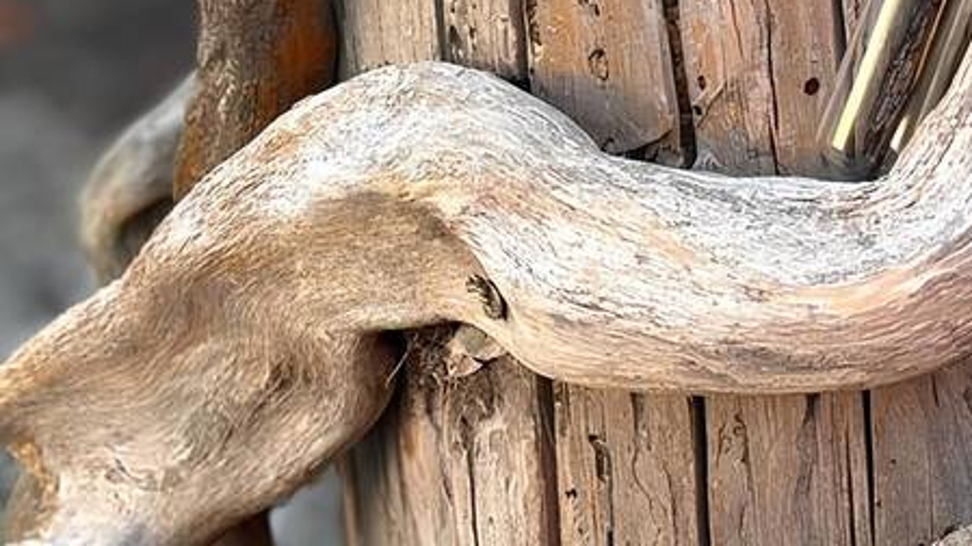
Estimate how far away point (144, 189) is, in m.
1.331
